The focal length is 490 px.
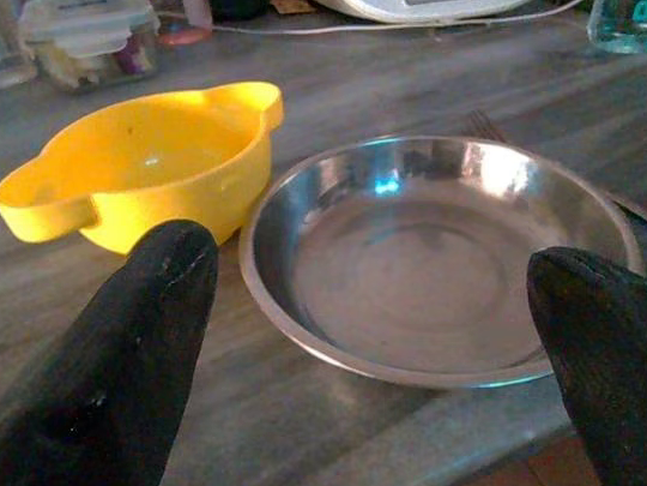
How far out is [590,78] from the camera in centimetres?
38.1

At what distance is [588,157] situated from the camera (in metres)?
0.286

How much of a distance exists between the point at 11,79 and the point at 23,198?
34.2 centimetres

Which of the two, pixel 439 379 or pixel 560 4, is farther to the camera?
pixel 560 4

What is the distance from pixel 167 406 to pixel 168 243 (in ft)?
0.087

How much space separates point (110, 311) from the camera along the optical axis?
6.8 cm

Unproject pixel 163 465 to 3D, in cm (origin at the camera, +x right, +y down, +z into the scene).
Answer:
(-2.5, 3.4, 7.8)

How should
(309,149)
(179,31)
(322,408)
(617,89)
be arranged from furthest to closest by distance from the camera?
(179,31), (617,89), (309,149), (322,408)

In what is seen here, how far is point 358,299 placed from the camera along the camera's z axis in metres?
0.211

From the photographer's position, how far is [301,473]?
15.7 centimetres

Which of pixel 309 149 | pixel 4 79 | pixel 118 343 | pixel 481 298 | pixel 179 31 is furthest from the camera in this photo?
pixel 179 31

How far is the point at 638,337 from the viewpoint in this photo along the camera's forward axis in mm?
66

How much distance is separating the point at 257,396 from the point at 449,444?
6.9 centimetres

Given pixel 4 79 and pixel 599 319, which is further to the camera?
pixel 4 79

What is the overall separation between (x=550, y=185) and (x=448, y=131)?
0.111 metres

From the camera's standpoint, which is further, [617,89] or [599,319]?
[617,89]

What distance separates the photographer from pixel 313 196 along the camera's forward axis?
9.60 inches

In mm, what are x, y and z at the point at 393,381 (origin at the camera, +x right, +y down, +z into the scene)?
(21, 41, 145)

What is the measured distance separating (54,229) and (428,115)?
0.831 feet

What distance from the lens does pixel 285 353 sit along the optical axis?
19.3 cm

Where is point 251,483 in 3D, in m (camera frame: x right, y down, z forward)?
(-0.023, 0.075, 0.156)

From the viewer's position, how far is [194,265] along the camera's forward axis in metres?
0.087

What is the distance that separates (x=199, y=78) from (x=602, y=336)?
1.418 ft
